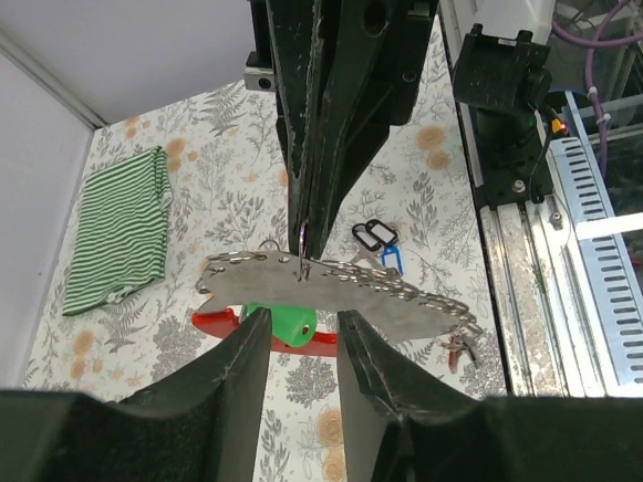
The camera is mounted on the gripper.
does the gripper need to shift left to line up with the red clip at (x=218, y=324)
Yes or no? yes
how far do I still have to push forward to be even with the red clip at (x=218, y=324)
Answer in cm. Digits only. 3.1
